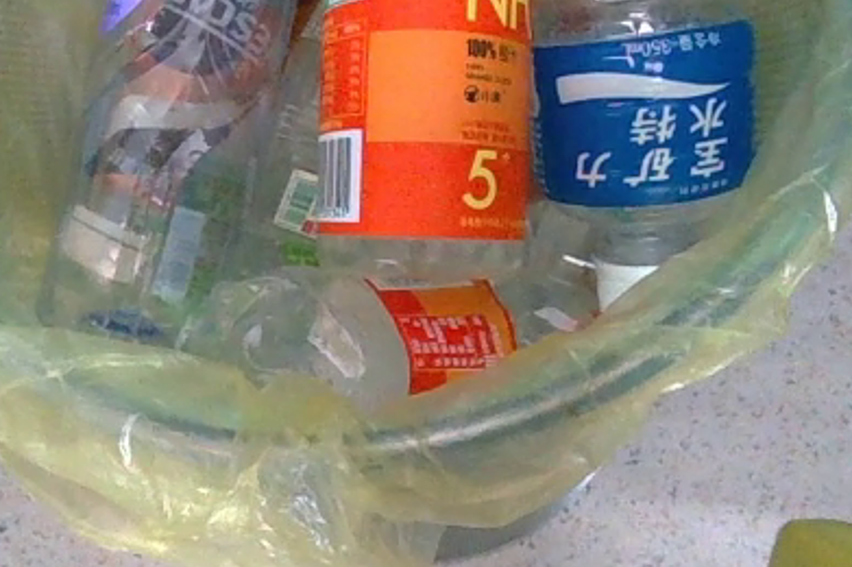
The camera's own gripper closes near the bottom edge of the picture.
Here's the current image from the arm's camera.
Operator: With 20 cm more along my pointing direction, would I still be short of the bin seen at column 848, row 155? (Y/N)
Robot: N
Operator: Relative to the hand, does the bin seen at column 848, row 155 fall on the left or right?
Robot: right
